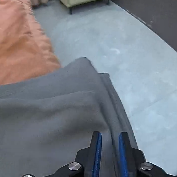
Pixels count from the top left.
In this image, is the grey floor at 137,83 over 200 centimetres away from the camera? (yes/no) No.
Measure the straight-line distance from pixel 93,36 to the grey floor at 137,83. Approximately 50.8 centimetres.
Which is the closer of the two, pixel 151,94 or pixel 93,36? Pixel 151,94.
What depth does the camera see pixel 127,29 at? Approximately 125.3 centimetres.
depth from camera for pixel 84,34 Approximately 120.1 centimetres.
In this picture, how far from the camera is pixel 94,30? Approximately 123.1 centimetres.
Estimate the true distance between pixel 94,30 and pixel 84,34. Approximately 9.3 centimetres.
